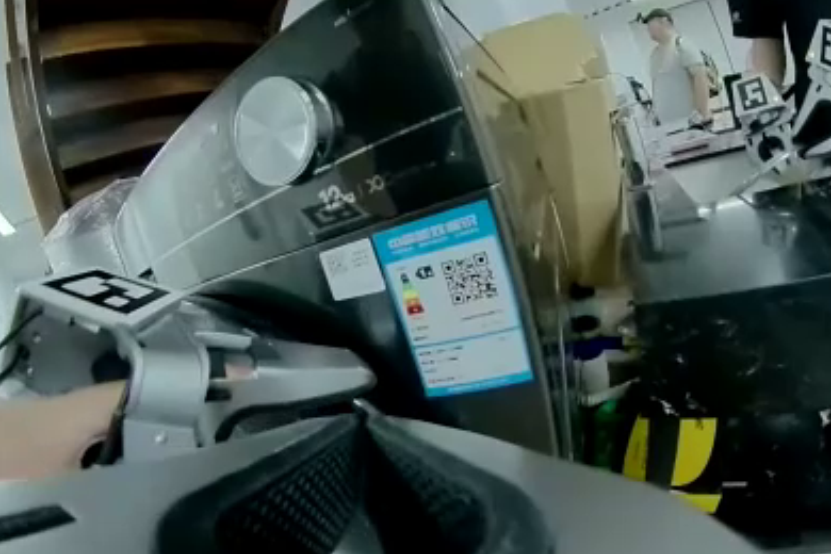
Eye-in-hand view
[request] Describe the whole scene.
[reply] A tilted, close-up view shows a dark appliance with a round dial and stickers on its front, with gray gripper parts in the foreground. Behind it are a tall tan object and a dark, shiny surface. A person wearing a cap stands in the bright background.
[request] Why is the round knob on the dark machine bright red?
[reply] The round knob isn't red; it is silver.
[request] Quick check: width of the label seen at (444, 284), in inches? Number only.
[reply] 2.6
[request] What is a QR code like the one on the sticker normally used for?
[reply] It is normally scanned with a phone or reader to open a link or get information.
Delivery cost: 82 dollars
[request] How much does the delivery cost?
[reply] The delivery costs 82 dollars.
